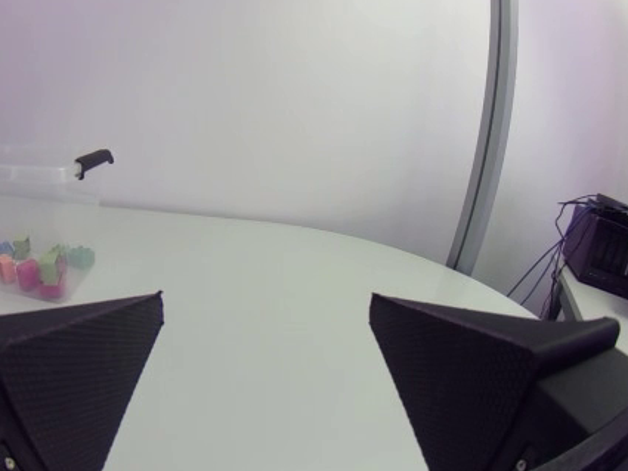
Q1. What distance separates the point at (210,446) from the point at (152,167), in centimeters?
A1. 66.0 centimeters

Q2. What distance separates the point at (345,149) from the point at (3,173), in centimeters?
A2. 71.9 centimeters

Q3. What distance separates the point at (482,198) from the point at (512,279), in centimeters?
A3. 75.9 centimeters

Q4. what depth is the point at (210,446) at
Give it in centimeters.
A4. 22.6 centimeters

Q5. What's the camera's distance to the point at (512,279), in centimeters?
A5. 121.3 centimeters

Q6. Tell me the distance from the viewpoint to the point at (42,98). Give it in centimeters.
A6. 56.7 centimeters

